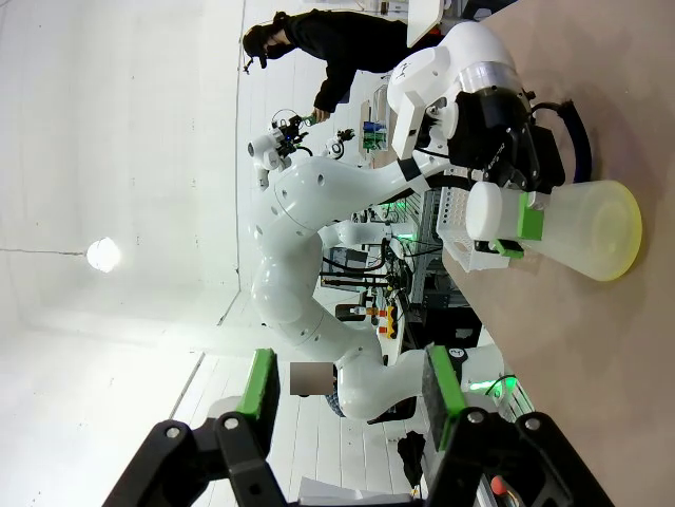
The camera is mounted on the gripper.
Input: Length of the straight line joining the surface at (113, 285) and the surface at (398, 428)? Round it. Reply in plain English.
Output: In the real scene, the surface at (113, 285) and the surface at (398, 428) are separated by 401 centimetres, point to point.
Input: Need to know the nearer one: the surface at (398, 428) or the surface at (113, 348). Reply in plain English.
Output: Looking at the surface at (398, 428) and the surface at (113, 348), the camera sits closer to the surface at (398, 428).
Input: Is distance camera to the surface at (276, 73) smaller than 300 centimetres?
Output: no
